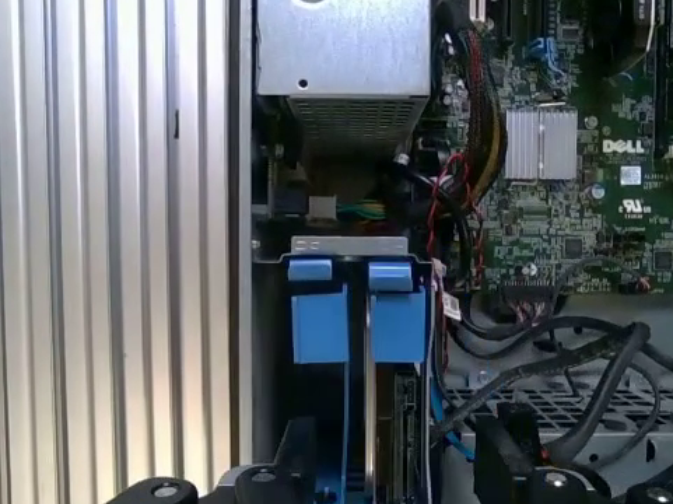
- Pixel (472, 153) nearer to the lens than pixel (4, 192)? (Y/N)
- Y
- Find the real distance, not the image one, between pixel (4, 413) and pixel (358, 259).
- Roughly 291 millimetres in a straight line.
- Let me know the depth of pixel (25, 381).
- Close to 362 millimetres.
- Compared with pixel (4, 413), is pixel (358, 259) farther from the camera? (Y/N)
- N
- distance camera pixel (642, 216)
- Close to 341 millimetres.
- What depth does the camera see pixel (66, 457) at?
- About 361 millimetres.
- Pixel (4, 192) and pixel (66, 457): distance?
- They're about 177 millimetres apart.
